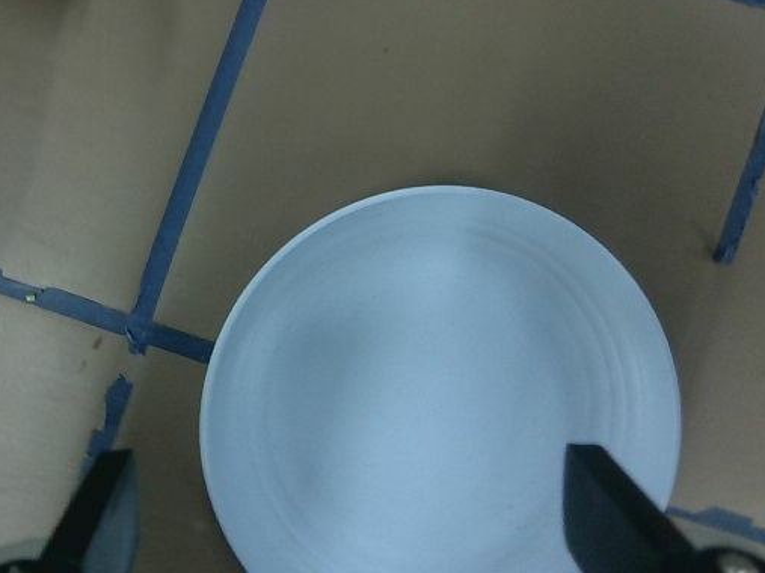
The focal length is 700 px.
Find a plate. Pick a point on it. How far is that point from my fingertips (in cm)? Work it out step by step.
Where the fingertips would meet: pixel (343, 464), depth ≈ 16.0 cm
Plate: pixel (408, 370), depth ≈ 31.4 cm
Forward = object depth - fingertip depth = 31.4 - 16.0 = 15.4 cm
Right of the fingertips ≈ 4.0 cm
Down from the fingertips ≈ 1.4 cm
Distance = √(forward² + right² + down²) = √(15.4² + 4.0² + 1.4²) = 16.0 cm
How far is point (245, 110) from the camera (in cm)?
31.3
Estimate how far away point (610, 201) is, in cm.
32.4
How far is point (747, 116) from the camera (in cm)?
32.9
